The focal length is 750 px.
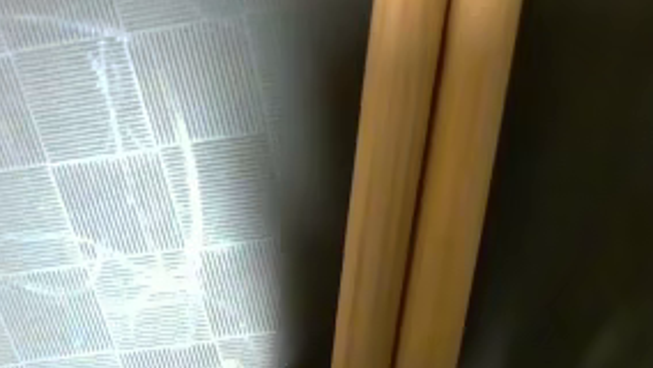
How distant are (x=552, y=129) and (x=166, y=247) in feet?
0.148

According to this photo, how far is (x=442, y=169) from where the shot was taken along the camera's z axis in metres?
0.077

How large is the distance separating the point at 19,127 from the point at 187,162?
0.018m

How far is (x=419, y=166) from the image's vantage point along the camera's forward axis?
0.253 feet

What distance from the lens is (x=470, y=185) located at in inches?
3.04

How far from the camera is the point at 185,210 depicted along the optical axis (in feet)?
0.279

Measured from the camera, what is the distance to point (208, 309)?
89 millimetres

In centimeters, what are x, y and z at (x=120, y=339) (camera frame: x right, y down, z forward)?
(-2.5, 1.9, 9.2)

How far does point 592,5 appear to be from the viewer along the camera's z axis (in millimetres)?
73

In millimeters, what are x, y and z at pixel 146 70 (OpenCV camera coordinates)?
(-18, -12, 80)

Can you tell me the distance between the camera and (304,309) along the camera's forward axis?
0.289 feet

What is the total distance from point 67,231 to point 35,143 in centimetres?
1.1

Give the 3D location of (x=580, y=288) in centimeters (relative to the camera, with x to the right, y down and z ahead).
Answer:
(2.9, 1.2, 8.4)

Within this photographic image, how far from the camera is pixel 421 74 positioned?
2.89 inches

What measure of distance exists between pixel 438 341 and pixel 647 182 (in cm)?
2.9

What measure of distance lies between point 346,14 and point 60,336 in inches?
2.07

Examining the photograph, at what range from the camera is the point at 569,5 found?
0.073m

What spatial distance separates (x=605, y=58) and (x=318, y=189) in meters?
0.033
